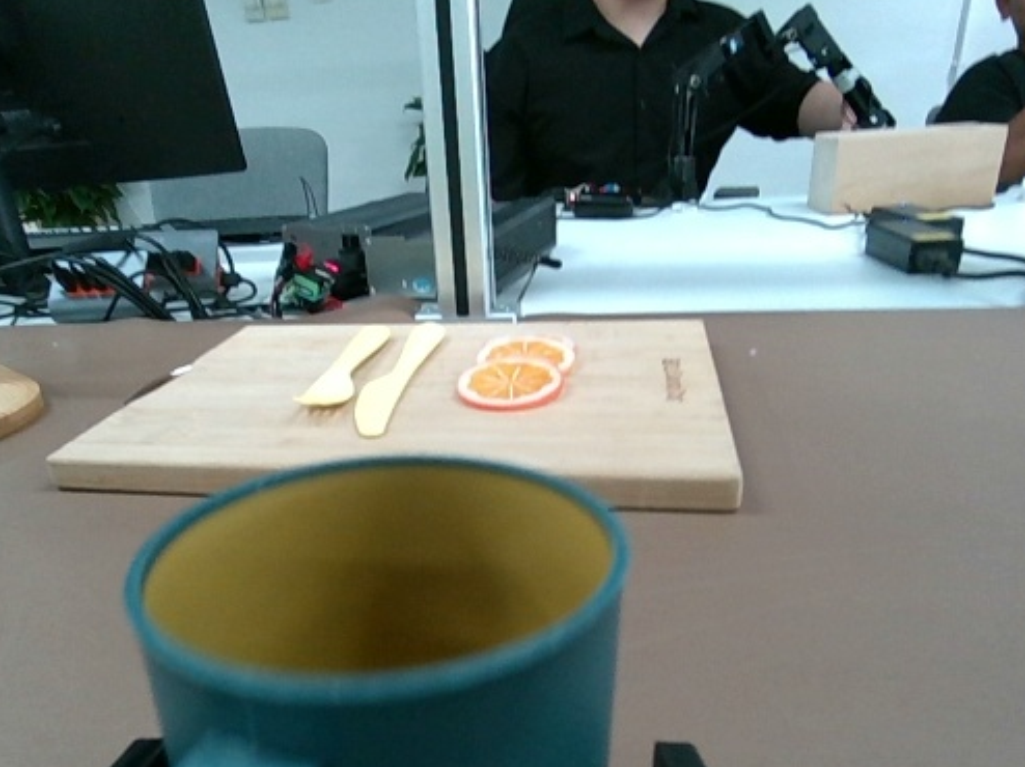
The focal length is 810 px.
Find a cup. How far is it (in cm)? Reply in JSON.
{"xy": [378, 639], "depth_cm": 16.5}
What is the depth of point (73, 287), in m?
0.769
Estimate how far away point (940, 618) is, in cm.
26.3
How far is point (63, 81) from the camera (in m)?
0.856
